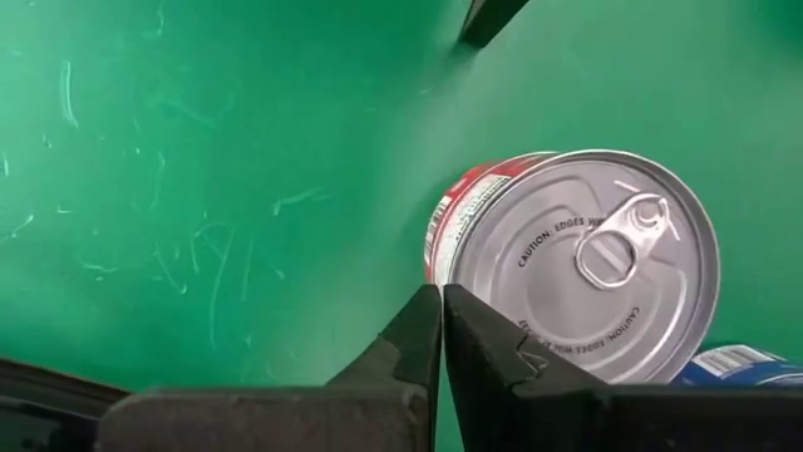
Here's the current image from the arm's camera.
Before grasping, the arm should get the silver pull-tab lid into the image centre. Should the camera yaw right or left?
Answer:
Right.
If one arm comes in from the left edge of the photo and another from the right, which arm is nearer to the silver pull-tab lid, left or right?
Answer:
Right.
